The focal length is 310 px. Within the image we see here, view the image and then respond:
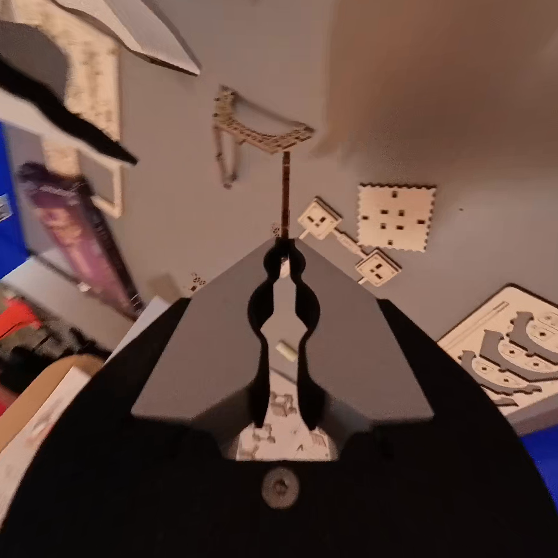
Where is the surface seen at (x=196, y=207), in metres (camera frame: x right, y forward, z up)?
(-0.074, 0.283, 0.065)

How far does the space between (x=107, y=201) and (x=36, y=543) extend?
1.115 feet

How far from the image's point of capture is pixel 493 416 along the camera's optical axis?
0.211 feet

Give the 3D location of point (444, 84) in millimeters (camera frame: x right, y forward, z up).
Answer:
(84, 156, 100)

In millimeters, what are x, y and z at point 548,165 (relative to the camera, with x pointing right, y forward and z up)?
(139, 158, 59)

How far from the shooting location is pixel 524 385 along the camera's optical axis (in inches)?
9.74

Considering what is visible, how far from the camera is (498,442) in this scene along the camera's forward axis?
0.060 meters

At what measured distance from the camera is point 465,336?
24.2 cm

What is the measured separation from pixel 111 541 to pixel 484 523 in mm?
54

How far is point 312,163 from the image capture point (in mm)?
211

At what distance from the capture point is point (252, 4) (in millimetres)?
170

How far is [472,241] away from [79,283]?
0.511 m

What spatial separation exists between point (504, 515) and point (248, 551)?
0.041m

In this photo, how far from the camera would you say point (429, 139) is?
6.84 inches

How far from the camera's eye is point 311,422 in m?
0.077

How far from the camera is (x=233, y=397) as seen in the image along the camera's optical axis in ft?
0.224
